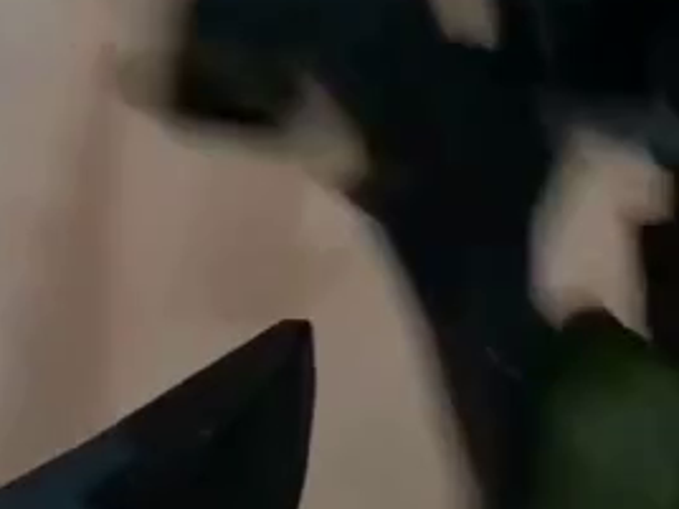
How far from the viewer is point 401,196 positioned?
5.64 inches

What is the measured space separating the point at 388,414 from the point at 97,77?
0.669 ft

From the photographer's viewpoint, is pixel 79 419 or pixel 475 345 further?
pixel 79 419

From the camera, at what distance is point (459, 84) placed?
0.439 feet

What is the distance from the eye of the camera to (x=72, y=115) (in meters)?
0.361

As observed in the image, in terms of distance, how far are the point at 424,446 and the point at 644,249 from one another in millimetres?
125

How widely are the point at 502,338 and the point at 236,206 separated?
213 mm

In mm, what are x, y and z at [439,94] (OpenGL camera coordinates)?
(17, 26, -133)

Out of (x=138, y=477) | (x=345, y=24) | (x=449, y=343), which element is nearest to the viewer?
(x=138, y=477)

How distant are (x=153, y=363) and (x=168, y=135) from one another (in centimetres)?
11.3

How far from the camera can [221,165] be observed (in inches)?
13.99

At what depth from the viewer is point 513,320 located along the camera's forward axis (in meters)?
0.144

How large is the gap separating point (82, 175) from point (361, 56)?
23.7 cm

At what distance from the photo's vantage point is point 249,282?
0.318 metres

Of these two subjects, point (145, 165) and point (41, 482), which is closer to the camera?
point (41, 482)

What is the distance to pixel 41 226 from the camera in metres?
0.321

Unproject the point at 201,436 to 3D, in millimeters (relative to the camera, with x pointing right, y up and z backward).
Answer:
(-12, -16, -75)

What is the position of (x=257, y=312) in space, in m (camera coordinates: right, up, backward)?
(-0.029, -0.021, -0.310)

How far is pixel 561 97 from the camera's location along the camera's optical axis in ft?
0.490

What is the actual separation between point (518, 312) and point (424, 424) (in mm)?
153

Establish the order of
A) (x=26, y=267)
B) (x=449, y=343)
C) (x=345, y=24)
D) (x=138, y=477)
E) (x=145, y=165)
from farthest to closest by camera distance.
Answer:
(x=145, y=165)
(x=26, y=267)
(x=449, y=343)
(x=345, y=24)
(x=138, y=477)

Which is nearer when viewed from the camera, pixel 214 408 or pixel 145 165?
pixel 214 408

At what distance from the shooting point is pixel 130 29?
0.406 m
